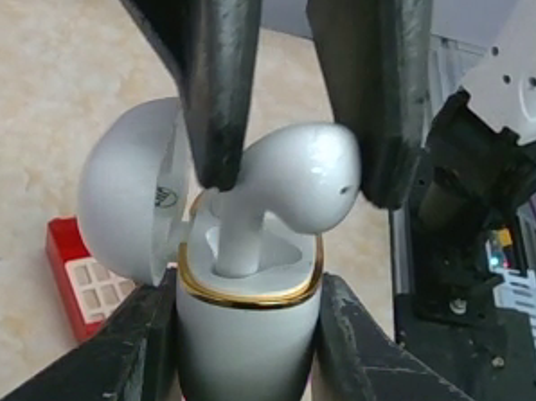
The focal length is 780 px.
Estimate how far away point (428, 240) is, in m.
0.657
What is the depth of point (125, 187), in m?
0.117
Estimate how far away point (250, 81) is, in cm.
9.9
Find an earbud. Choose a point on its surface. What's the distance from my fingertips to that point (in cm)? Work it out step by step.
Where the fingertips would meet: pixel (242, 295), depth ≈ 14.9 cm
Earbud: pixel (301, 166), depth ≈ 9.8 cm
Forward = object depth - fingertip depth = 9.8 - 14.9 = -5.1 cm
Right of the fingertips ≈ 0.7 cm
Down from the fingertips ≈ -2.3 cm
Total distance = √(forward² + right² + down²) = √((-5.1)² + 0.7² + (-2.3)²) = 5.6 cm
